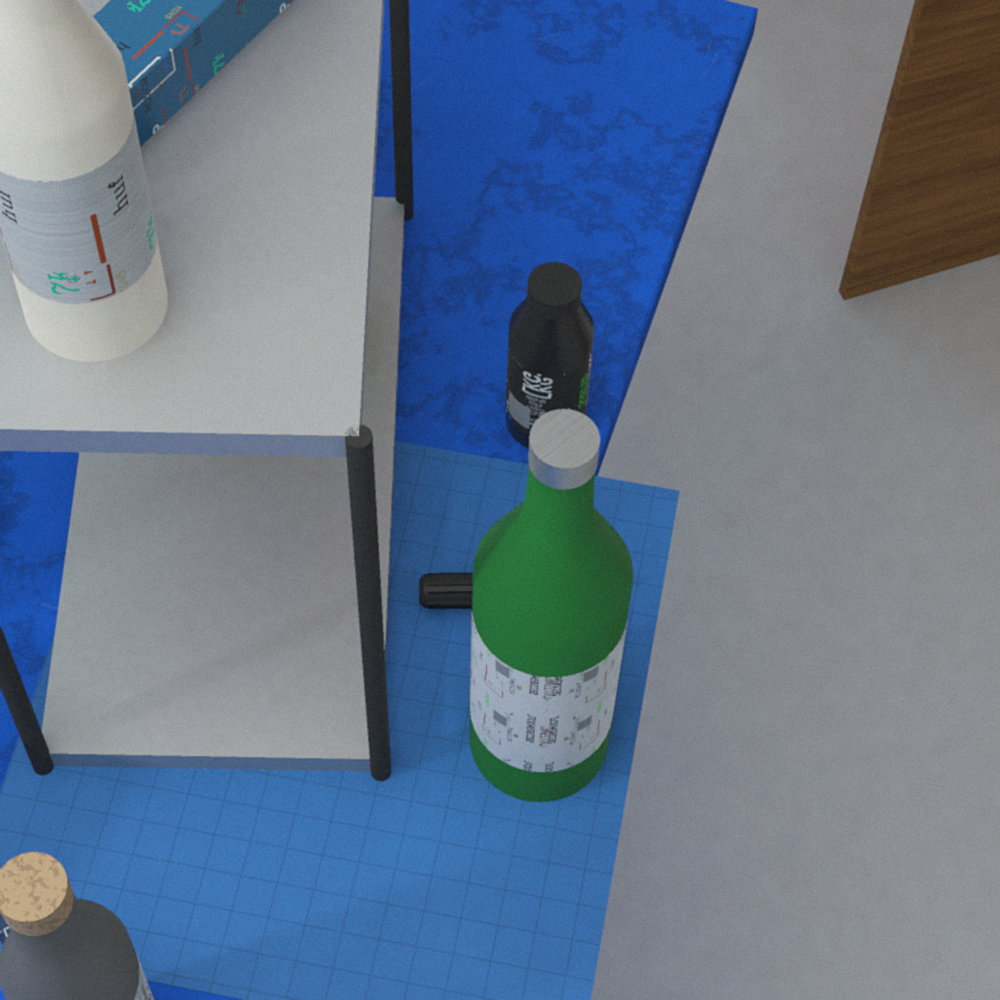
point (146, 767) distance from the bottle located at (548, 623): 28.7 centimetres
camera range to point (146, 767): 113.4 centimetres
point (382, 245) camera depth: 130.3 centimetres
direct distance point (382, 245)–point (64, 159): 54.9 centimetres
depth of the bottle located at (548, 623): 96.4 centimetres
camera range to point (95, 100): 75.2 centimetres
